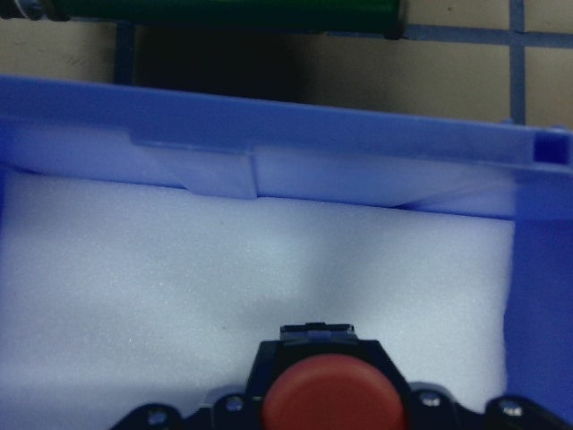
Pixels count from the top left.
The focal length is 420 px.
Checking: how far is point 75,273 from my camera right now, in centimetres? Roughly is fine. Close to 21 cm.
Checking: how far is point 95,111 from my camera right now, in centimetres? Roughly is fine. Close to 10 cm.
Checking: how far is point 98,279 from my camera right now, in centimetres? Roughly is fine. Close to 21 cm.
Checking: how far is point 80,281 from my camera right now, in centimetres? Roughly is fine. Close to 21 cm.
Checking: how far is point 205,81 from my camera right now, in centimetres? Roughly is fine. Close to 24 cm.
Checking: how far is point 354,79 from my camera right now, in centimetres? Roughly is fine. Close to 25 cm.
